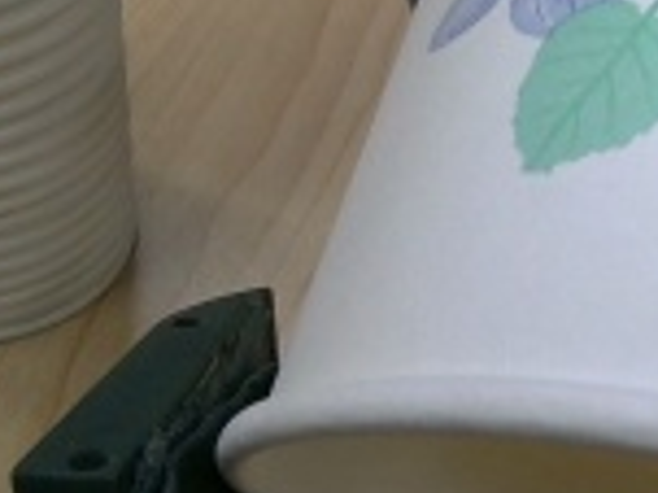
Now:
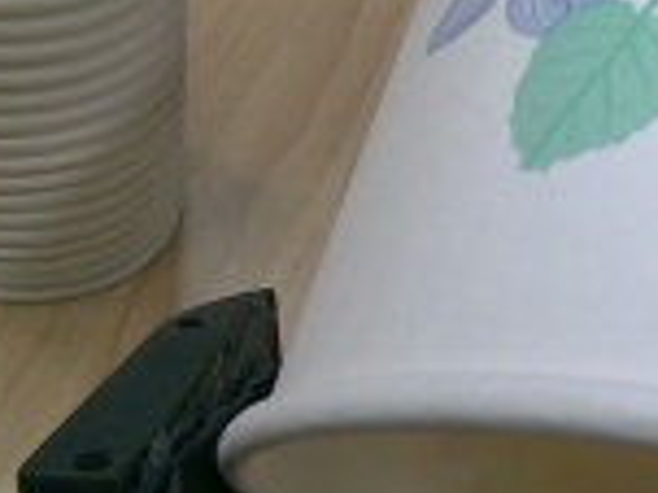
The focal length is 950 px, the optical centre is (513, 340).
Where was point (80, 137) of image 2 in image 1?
[5, 163]
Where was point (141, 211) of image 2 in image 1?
[85, 241]
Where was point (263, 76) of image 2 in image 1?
[224, 91]
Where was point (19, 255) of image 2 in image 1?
out of view
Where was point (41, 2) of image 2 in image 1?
out of view
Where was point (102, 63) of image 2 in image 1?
[22, 79]
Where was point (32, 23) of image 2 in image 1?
out of view
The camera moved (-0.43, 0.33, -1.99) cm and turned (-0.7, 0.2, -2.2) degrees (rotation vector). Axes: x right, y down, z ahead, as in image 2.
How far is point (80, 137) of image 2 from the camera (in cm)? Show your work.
Match in image 1: (5, 163)
Lens distortion: small
Without the rotation = (5, 163) rotated by (0.7, -0.2, 2.2) degrees = (7, 131)
Parallax in x = 7 - 80 = -73 px
Pixels from centre = 7 - 513 = -506 px
Depth = (focal length × move right - pixels from centre × move ahead) / parallax = (950 × (-0.43) - (-506) × (-1.99)) / (-73) = (-408.5 - 1006.94) / (-73) = -1415.44 / (-73) = 19.4 cm
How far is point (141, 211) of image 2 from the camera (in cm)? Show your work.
Match in image 1: (85, 241)
Lens distortion: small
Without the rotation = (85, 241) rotated by (0.7, -0.2, 2.2) degrees = (85, 213)
Parallax in x = 85 - 141 = -56 px
Pixels from centre = 85 - 513 = -428 px
Depth = (focal length × move right - pixels from centre × move ahead) / parallax = (950 × (-0.43) - (-428) × (-1.99)) / (-56) = (-408.5 - 851.72) / (-56) = -1260.22 / (-56) = 22.5 cm
